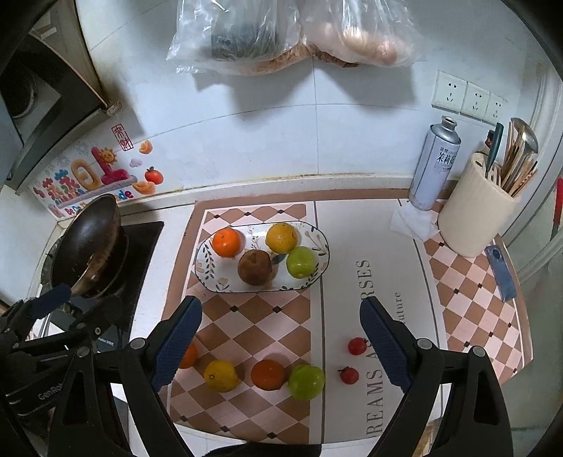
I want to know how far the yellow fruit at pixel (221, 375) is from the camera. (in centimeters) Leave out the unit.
27.6
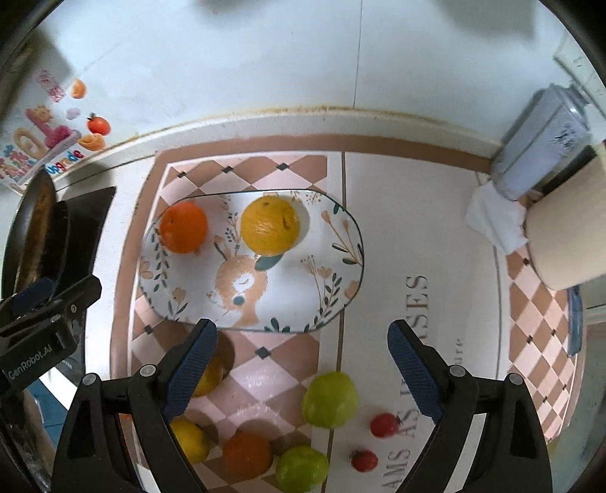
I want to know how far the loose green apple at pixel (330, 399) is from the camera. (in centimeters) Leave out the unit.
18.1
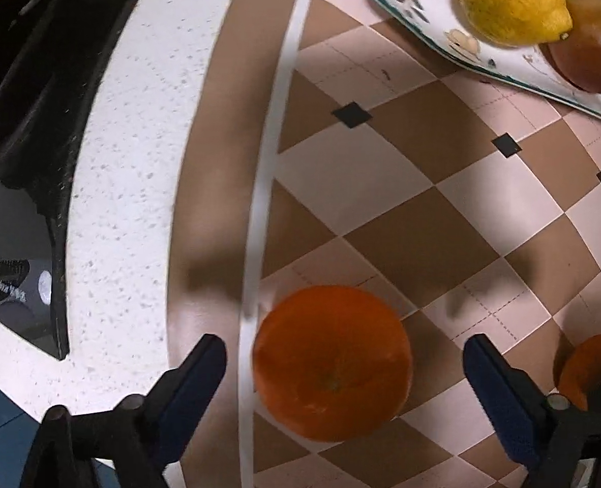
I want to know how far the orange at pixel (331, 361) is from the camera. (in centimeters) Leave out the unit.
9.6
